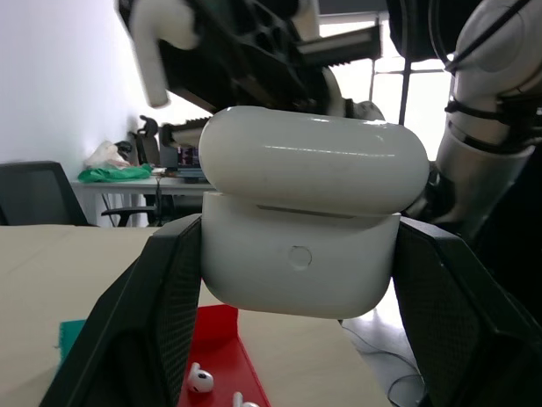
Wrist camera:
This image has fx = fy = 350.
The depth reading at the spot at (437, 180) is 31.6 cm.
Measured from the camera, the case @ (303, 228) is 8.4 cm away.
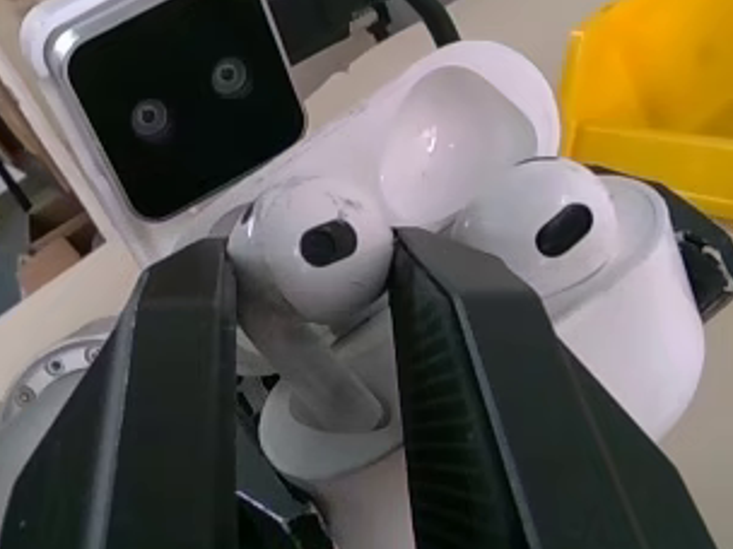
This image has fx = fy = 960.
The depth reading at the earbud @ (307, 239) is 9.6 cm.
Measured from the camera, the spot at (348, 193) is 9.7 cm away.
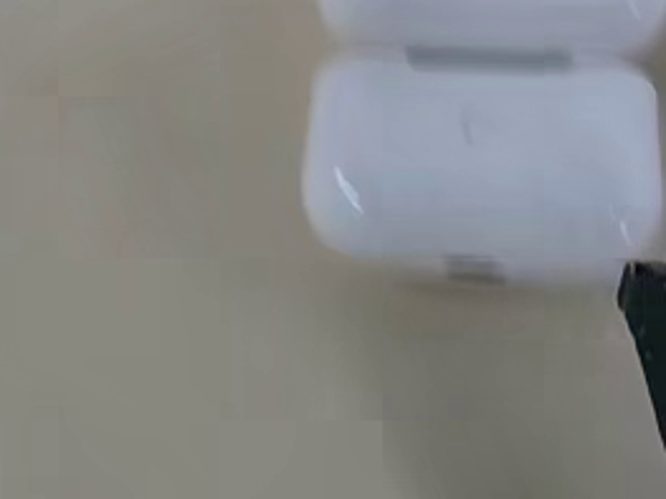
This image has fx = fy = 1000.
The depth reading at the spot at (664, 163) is 16.0 cm.
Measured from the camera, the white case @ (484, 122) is 13.9 cm away.
